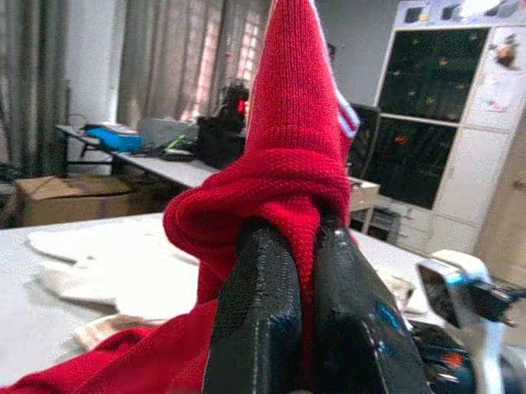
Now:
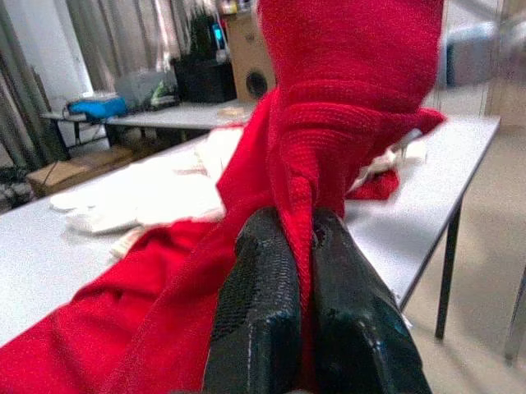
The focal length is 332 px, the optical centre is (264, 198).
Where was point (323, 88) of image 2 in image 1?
moved
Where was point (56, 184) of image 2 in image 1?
[42, 199]
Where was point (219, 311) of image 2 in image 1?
on the gripper
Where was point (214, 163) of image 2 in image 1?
hidden
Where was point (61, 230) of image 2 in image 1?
[28, 277]
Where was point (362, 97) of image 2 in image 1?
moved
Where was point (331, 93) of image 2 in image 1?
moved
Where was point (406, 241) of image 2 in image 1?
out of view
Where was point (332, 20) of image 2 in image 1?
moved
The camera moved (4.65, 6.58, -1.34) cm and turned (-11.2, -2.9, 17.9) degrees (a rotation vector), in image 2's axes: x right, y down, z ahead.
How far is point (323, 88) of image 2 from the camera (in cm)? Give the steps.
In image 1: it moved, so can't triangulate
Estimated depth ≈ 8.2 cm
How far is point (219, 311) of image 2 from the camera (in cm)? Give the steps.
In image 1: it moves with the camera, so can't triangulate
Estimated depth ≈ 6.1 cm
